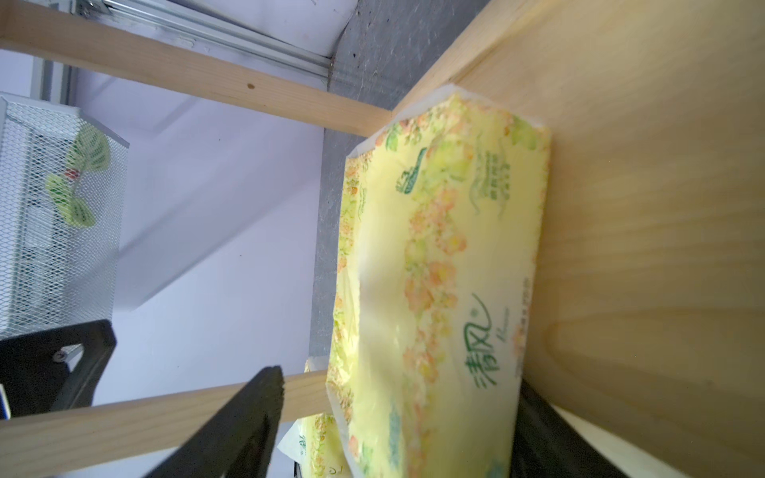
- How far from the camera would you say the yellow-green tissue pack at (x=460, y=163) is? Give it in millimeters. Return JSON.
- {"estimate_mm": 62}
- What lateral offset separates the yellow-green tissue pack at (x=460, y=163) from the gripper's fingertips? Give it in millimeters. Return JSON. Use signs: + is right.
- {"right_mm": 17}
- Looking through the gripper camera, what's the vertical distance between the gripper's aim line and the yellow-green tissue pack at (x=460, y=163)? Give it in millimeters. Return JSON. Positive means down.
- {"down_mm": -74}
